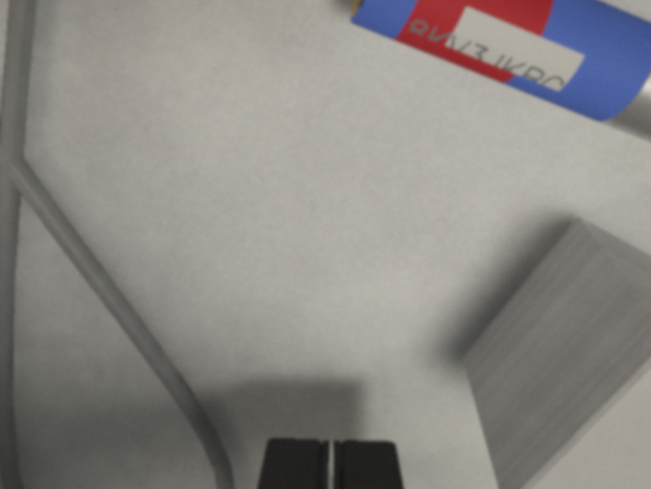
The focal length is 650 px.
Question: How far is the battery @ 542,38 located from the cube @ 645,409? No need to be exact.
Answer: 5 cm

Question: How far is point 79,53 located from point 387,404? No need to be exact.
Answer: 8 cm

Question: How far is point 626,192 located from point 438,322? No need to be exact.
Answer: 4 cm

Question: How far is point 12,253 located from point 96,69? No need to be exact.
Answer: 4 cm

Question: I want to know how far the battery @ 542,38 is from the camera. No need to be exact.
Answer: 8 cm

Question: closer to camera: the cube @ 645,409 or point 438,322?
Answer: The cube @ 645,409

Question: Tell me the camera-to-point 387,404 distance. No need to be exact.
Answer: 13 cm

